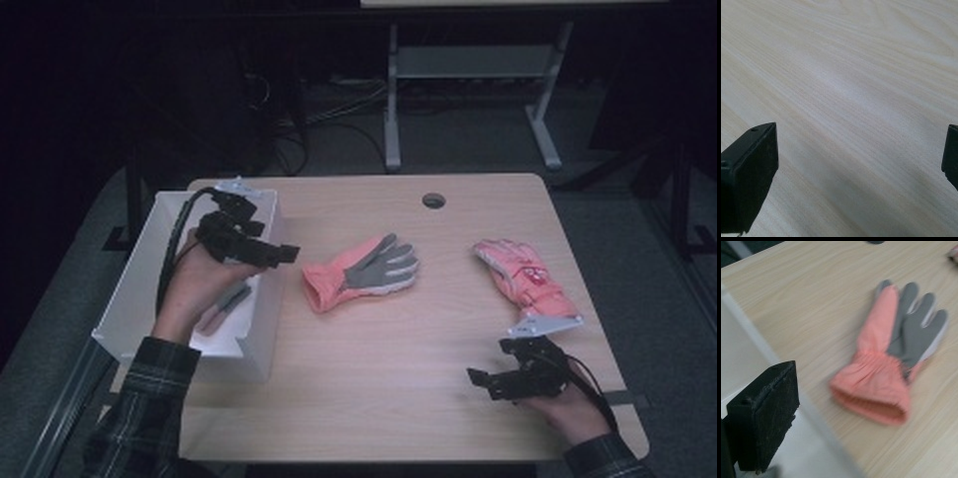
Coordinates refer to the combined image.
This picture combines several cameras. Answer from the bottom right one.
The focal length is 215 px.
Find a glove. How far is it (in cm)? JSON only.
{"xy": [897, 352], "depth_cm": 26.4}
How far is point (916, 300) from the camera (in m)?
0.326
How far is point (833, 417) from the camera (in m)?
0.262
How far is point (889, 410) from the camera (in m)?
0.246
